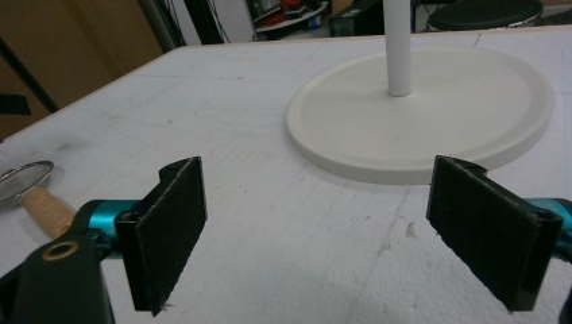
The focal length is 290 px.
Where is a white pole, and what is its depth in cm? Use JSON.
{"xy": [395, 23], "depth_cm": 22.1}
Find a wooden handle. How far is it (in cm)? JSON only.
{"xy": [50, 212], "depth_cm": 24.0}
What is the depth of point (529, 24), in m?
0.838
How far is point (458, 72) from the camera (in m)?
0.260
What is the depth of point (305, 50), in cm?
44.4
